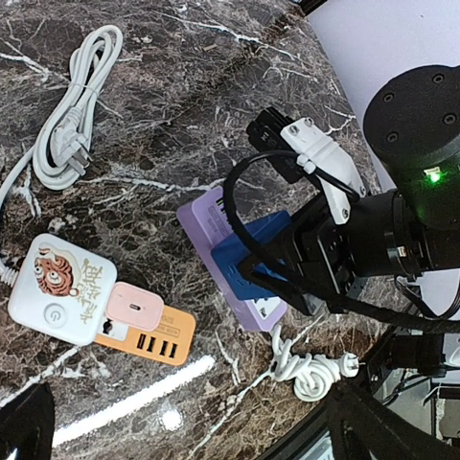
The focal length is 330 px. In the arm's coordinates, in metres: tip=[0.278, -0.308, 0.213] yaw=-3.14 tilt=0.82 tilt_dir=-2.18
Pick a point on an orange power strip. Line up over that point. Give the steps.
Orange power strip: at (166, 345)
Spot straight below the gripper: (70, 341)
Gap right in the picture: about 0.078 m
Gap up in the picture: about -0.003 m
Picture right, in the arm's axes = (cos(yaw), sin(yaw)) = (cos(-3.14), sin(-3.14)) = (-1.000, -0.002)
Picture up, in the arm's axes = (-sin(yaw), cos(yaw)) = (0.002, -1.000)
Move = gap right * picture right + gap up * picture up = 0.078 * (-1.000, -0.002) + (-0.003) * (0.002, -1.000) = (-0.078, 0.003) m
New position = tip + move = (0.278, -0.308) + (-0.078, 0.003) = (0.200, -0.305) m
Length of the move = sqrt((-0.078)^2 + 0.003^2) = 0.078 m
Lined up before the move (within 0.02 m)? 0.078 >= 0.02, so no
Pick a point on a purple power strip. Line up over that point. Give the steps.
Purple power strip: at (201, 218)
Spot straight below the gripper: (70, 341)
Gap right in the picture: about 0.116 m
Gap up in the picture: about 0.115 m
Picture right, in the arm's axes = (cos(yaw), sin(yaw)) = (cos(-3.14), sin(-3.14)) = (-1.000, -0.002)
Picture up, in the arm's axes = (-sin(yaw), cos(yaw)) = (0.002, -1.000)
Move = gap right * picture right + gap up * picture up = 0.116 * (-1.000, -0.002) + 0.115 * (0.002, -1.000) = (-0.116, -0.115) m
New position = tip + move = (0.278, -0.308) + (-0.116, -0.115) = (0.162, -0.423) m
Length of the move = sqrt((-0.116)^2 + (-0.115)^2) = 0.163 m
Lined up before the move (within 0.02 m)? 0.163 >= 0.02, so no
